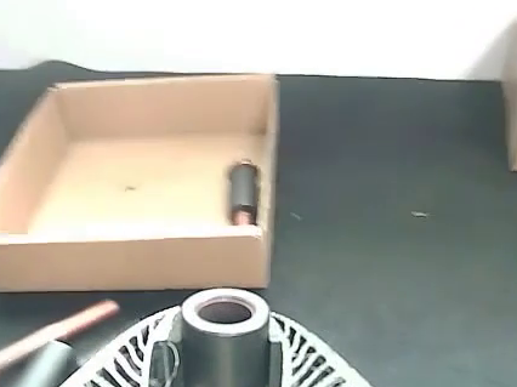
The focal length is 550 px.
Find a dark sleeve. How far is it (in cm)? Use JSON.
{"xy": [223, 379], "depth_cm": 11.7}
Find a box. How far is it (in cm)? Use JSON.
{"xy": [121, 261], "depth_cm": 28.0}
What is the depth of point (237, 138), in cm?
38.7
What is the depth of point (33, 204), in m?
0.348
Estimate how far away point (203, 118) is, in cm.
38.8
